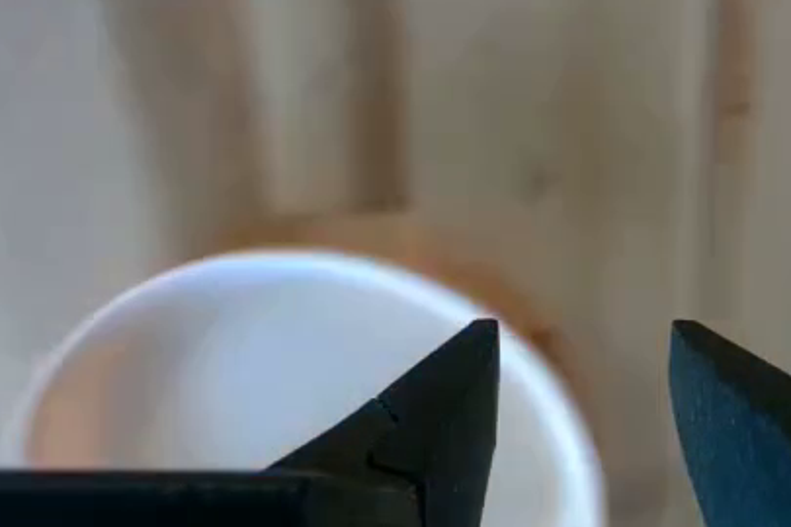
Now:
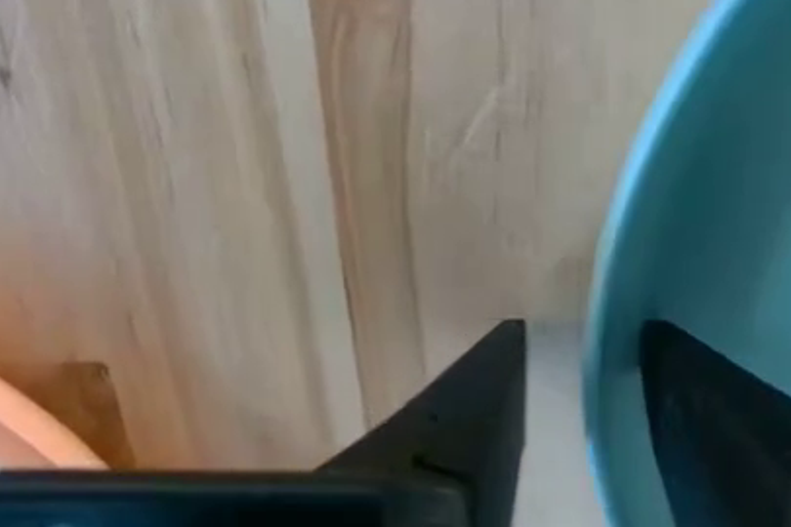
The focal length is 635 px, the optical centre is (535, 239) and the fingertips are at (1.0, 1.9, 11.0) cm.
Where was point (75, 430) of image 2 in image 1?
[543, 361]
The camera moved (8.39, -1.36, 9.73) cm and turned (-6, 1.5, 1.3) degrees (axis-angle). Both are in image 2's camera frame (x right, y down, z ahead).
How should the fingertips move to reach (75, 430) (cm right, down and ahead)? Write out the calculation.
Match in image 1: (543, 361)
Lens distortion: small
Corrected for the turn = (543, 361) rotated by (6, -1.5, -1.3) degrees = (528, 293)
Shift in x = 528 - 75 = 453 px
Pixels from centre = 528 - 535 = -7 px
Depth = (focal length * move right - pixels from centre * move ahead) / shift = (635 * 8.39 - (-7) * 9.73) / 453 = (5327.65 - (-68.11)) / 453 = 5395.76 / 453 = 11.9 cm
Right of the camera = (x - centre x) * depth / focal length = (75 - 535) * 11.9 / 635 = -8.6 cm
Down from the camera = (y - centre y) * depth / focal length = (430 - 239) * 11.9 / 635 = 3.6 cm
Offset = (right, down, depth) - fingertips = (-8.6, 3.6, 11.9) - (1.0, 1.9, 11.0) = (-9.6, 1.7, 0.9) cm
Would closing now pinch that exact spot? no
